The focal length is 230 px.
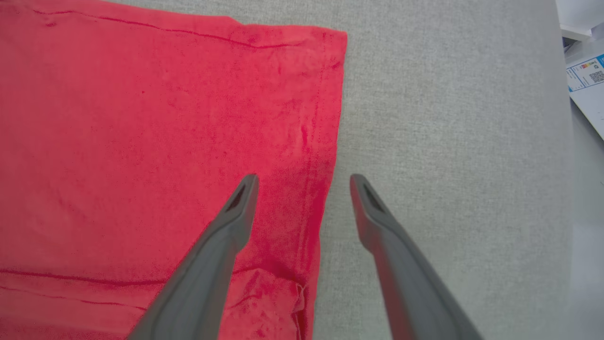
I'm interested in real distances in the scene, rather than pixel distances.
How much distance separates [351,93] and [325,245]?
0.12m

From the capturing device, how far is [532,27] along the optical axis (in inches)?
8.03

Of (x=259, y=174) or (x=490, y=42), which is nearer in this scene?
(x=259, y=174)

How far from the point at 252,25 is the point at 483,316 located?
0.29m

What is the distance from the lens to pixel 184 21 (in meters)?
0.17

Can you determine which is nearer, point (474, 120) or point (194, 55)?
point (194, 55)

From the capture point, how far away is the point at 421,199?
0.584 feet

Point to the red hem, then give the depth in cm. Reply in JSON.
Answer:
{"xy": [331, 141], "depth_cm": 17.2}

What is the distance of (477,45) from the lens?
0.20m

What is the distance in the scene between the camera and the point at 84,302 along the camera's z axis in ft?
0.50

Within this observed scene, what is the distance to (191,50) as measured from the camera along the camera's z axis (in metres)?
0.17

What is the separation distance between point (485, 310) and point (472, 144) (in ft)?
0.45

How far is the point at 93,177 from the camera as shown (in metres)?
0.16

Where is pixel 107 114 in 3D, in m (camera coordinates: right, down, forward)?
(-0.136, -0.038, 0.159)

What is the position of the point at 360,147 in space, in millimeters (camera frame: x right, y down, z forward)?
(46, -15, 175)

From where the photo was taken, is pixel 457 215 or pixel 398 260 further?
pixel 457 215

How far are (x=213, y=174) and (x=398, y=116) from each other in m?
0.15

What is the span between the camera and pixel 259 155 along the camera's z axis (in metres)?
0.17
